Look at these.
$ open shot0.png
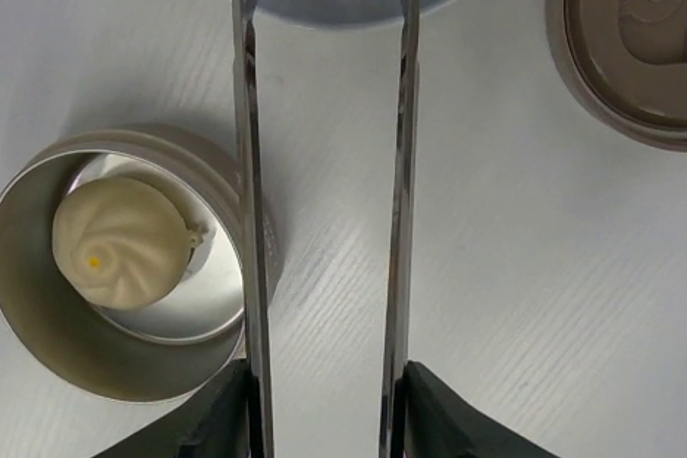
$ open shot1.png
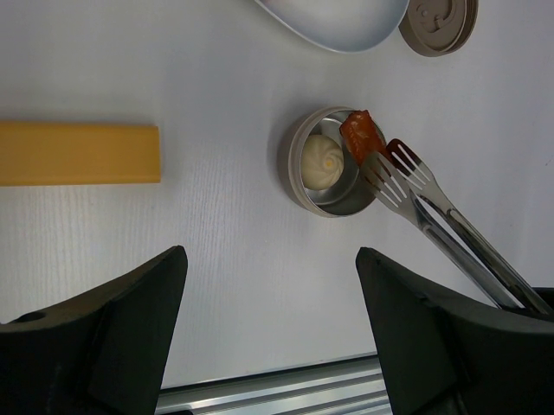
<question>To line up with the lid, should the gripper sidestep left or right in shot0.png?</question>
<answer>right</answer>
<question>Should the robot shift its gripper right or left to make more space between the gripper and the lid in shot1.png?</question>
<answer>left</answer>
